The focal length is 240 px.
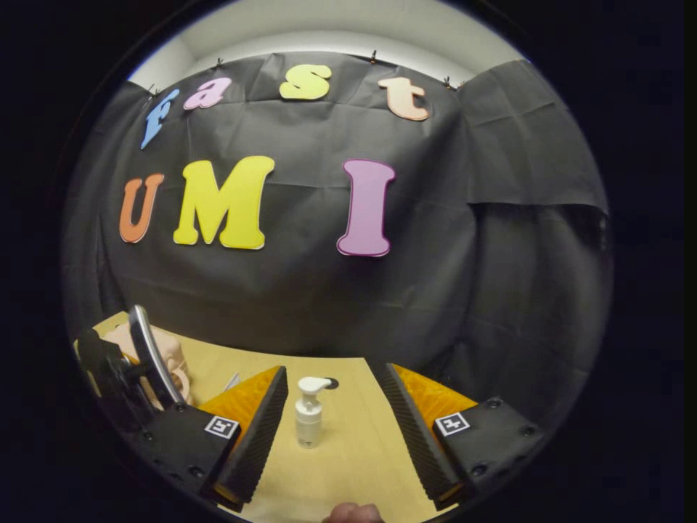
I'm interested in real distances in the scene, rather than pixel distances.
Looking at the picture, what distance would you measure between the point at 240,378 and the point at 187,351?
225mm

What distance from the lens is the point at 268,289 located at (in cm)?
61.7

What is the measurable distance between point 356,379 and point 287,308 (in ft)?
1.032

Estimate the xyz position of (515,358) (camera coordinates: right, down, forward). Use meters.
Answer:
(0.605, 0.387, 0.590)

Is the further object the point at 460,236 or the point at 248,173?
the point at 460,236

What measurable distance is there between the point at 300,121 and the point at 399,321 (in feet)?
2.764

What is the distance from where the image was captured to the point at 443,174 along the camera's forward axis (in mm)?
767

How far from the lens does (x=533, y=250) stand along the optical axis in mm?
607

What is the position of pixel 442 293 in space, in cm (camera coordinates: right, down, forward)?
(33.4, 12.5, 75.8)

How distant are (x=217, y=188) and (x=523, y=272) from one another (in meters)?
1.066

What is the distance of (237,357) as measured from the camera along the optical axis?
0.587 m

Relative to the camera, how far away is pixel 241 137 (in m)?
0.604

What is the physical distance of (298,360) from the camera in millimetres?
650

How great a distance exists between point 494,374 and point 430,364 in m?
0.273

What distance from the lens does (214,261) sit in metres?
0.597

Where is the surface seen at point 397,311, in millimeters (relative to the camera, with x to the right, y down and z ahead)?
(163, 185, 728)

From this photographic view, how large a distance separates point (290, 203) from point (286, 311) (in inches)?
14.03

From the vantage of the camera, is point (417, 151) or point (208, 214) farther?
point (417, 151)

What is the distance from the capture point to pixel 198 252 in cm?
59.3

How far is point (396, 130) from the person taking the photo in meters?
0.696

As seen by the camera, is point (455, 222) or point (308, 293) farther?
point (455, 222)
